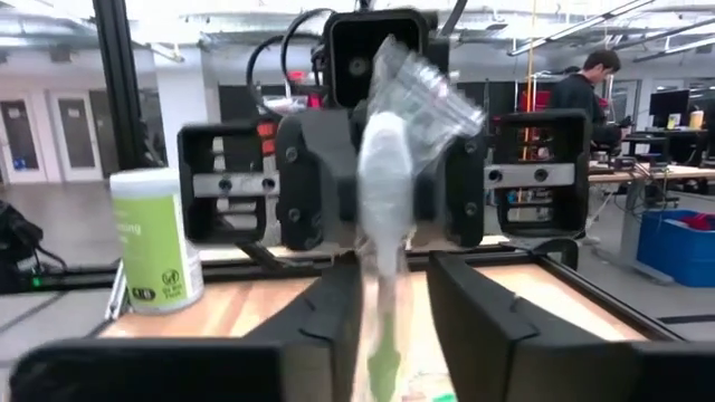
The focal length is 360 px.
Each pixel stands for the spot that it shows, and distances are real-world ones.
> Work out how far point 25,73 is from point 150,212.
19.1 ft
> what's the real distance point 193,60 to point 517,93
14.4 ft
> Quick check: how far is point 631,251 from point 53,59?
21.5 ft
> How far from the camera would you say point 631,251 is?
8.5 ft
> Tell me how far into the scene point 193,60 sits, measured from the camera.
16.3 ft
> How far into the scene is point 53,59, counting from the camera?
14.9 ft
